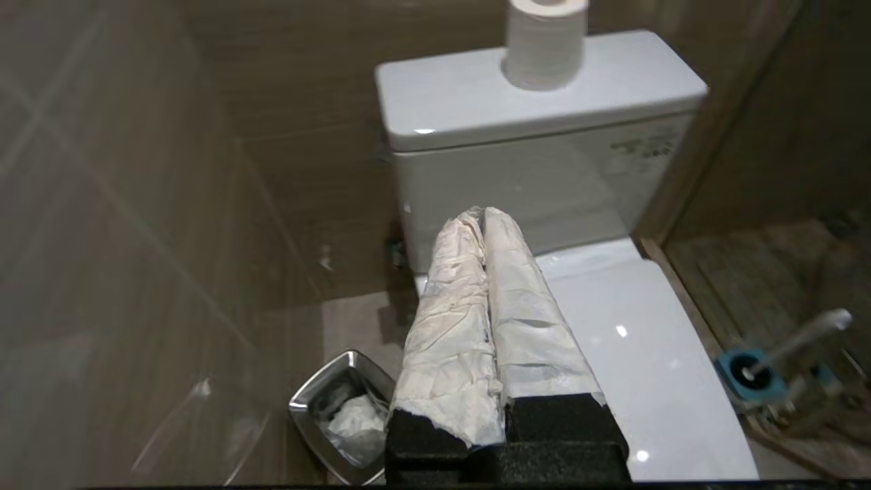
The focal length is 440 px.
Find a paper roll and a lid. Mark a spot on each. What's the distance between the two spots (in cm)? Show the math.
Paper roll: pixel (546, 29), depth ≈ 50.7 cm
Lid: pixel (452, 104), depth ≈ 56.2 cm
Difference across the image ≈ 12.7 cm
Depth difference = 56.2 − 50.7 = 5.5 cm
Straight-line distance = √(difference across the image² + depth difference²) = √(12.7² + 5.5²) = 13.8 cm
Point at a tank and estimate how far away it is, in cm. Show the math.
Pixel: (558, 155)
Edges: (394, 170), (692, 119)
Span in pixels = √((692 − 394)² + (170 − 119)²) = 302 px
Physical span ≈ 41.3 cm
Distance = focal length × physical span / span in pixels = 440 × 41.3 / 302 = 60.2 cm
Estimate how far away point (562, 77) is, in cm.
56.8
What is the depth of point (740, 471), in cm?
56.1
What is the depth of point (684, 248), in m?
1.219
